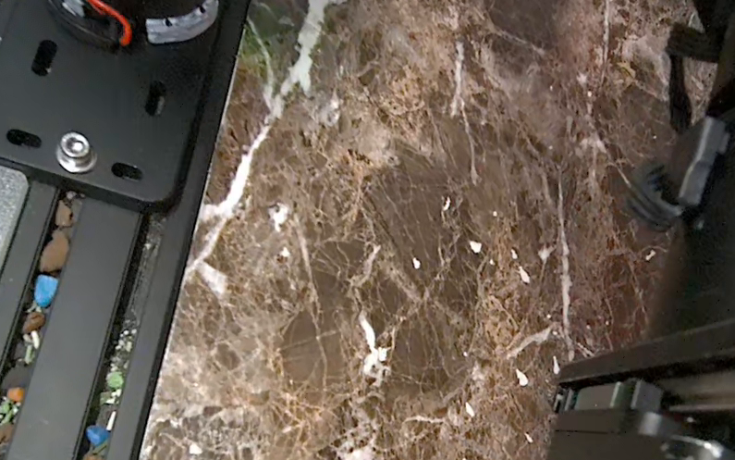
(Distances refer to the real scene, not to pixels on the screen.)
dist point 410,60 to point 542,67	3.5 in
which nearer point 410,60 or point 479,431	point 479,431
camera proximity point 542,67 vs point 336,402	point 336,402
